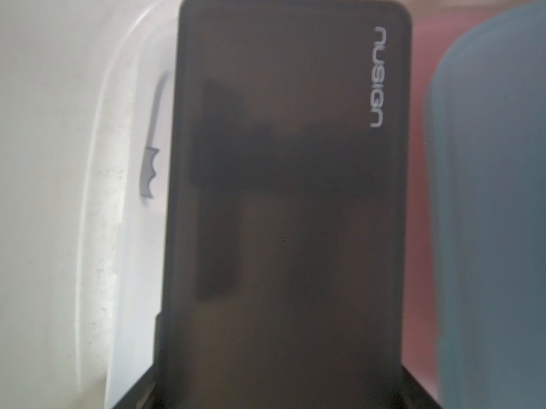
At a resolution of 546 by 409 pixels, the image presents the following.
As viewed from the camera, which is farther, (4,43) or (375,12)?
(4,43)

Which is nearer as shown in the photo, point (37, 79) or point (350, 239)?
point (350, 239)

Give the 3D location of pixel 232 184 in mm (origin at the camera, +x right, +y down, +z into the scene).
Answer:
(-11, -5, 74)

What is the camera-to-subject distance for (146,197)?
0.147 meters

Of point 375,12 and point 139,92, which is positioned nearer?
point 375,12

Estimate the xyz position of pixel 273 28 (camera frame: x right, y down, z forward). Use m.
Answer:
(0.000, -0.046, 0.077)

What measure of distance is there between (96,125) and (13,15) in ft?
0.300

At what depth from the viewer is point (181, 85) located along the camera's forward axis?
0.248 feet

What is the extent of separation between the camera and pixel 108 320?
0.514ft

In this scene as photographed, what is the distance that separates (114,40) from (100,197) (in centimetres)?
8.6

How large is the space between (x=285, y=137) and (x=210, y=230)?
3.2cm

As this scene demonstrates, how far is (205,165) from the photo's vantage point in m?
0.074

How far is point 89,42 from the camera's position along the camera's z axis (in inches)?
6.28

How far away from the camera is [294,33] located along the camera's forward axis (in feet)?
0.252

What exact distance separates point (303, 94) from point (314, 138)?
0.012 metres

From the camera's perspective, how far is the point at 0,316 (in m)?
0.172

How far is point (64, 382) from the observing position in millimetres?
163

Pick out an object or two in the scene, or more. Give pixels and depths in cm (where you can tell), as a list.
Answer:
- translucent white case (136, 185): 15.0 cm
- pink case (418, 145)
- blue case (545, 226)
- dark smoky pencil case (283, 185): 7.4 cm
